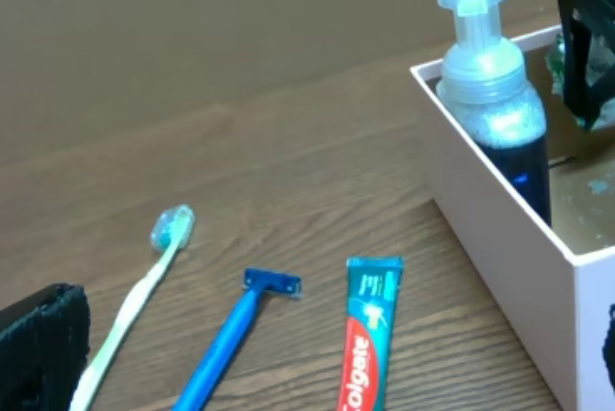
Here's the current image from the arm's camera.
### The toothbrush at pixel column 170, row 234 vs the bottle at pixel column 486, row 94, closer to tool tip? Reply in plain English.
Closest is the bottle.

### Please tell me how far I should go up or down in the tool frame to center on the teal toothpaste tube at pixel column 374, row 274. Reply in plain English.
It's 15.5 centimeters down in the gripper's frame.

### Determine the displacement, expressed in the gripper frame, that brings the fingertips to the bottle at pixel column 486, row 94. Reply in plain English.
The gripper should go 7.0 centimeters right, 3.4 centimeters down and 18.0 centimeters forward.

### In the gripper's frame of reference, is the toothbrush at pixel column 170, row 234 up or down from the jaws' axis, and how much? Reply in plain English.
You'd move 18.2 centimeters down.

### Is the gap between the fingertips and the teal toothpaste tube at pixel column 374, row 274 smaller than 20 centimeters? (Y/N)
N.

